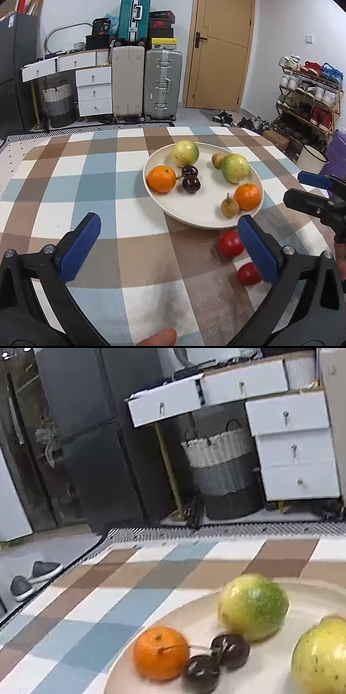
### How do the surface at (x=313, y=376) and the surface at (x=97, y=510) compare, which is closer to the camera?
surface at (x=313, y=376)

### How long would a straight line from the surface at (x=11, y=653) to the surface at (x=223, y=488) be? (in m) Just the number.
1.51

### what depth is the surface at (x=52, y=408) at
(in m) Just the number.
2.21

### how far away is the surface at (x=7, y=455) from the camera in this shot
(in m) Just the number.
2.75

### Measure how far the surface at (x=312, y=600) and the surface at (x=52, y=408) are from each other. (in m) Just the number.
2.26

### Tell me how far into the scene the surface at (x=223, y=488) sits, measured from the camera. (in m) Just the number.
1.82

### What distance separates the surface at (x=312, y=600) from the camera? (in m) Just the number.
0.27

